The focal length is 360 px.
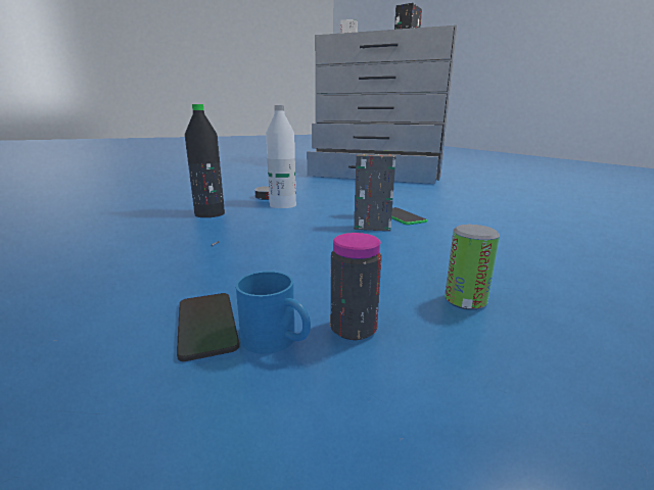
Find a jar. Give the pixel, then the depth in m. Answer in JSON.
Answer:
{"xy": [355, 285], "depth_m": 0.446}

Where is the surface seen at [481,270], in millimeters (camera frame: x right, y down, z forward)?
(229, 37, 529)

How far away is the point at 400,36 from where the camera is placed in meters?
1.512

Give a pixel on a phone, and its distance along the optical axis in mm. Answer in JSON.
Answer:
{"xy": [407, 216], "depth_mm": 1034}

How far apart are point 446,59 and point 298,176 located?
0.816 metres

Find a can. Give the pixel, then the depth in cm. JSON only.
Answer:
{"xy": [471, 265], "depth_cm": 53.0}

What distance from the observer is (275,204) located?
1.154m

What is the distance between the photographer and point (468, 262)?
0.530 metres

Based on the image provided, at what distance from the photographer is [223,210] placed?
3.528ft

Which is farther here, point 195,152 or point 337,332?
point 195,152

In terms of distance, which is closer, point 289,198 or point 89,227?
point 89,227

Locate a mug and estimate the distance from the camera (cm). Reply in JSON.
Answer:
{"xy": [269, 312], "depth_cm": 43.4}

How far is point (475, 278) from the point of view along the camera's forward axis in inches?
21.03

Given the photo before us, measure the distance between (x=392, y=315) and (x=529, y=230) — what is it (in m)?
0.615

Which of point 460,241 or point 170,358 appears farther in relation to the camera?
point 460,241

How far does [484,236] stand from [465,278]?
0.229 feet

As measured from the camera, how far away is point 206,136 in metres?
0.975

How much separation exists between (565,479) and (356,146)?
1510 millimetres

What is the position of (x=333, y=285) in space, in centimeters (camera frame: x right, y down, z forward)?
(0.9, 5.3, 46.6)

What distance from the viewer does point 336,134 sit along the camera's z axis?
1.670m

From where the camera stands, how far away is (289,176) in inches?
44.43
